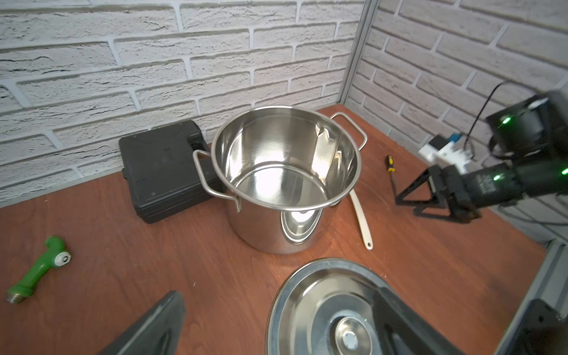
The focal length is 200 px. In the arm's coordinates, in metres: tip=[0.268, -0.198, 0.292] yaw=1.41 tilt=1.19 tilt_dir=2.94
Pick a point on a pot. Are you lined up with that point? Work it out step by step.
Pot: at (287, 157)
Spot straight below the gripper: (260, 347)
Gap right in the image ~ 0.044 m
Gap up in the image ~ 0.358 m
Image right, in the arm's axes = (cos(yaw), sin(yaw)) = (cos(1.41), sin(1.41)) = (0.160, 0.987)
Image up, in the arm's axes = (-sin(yaw), cos(yaw)) = (-0.987, 0.160)
Move = gap right * image right + gap up * image up = 0.044 * (0.160, 0.987) + 0.358 * (-0.987, 0.160) = (-0.346, 0.101) m
New position = tip + move = (0.268, -0.198) + (-0.346, 0.101) = (-0.078, -0.097) m
Distance to move = sqrt((-0.346)**2 + 0.101**2) = 0.360 m
Lined up (within 0.02 m)? 0.360 >= 0.02, so no
